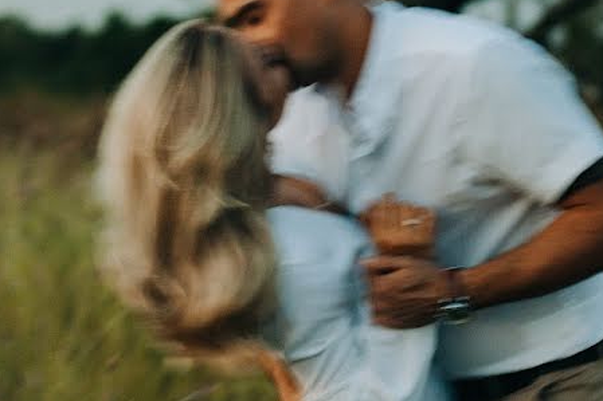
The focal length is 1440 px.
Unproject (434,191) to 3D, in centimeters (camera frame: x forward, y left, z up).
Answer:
(250, -23, 2)

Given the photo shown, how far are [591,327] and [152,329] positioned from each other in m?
0.77

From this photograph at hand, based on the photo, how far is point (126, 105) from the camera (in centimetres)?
234

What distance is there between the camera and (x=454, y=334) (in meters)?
2.56

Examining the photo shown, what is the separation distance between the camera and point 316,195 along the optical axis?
8.44ft

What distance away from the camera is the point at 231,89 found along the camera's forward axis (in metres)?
2.29

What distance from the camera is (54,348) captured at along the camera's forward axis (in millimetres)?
4497

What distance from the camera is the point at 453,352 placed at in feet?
8.43

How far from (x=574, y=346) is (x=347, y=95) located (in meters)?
0.61

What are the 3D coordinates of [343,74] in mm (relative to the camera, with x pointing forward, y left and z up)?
(2609, -76, 229)

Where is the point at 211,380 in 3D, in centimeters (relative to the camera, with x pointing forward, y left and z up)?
(450, 28, -56)

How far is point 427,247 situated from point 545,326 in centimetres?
32

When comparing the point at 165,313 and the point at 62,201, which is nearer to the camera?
the point at 165,313

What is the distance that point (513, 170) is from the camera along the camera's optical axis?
94.2 inches

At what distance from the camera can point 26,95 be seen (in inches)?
702

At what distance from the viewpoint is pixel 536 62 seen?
2406mm

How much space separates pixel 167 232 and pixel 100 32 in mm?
18533

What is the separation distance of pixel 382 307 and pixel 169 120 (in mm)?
451

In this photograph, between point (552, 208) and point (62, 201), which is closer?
point (552, 208)

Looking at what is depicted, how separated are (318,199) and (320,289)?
1.02 feet

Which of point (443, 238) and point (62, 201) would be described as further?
point (62, 201)
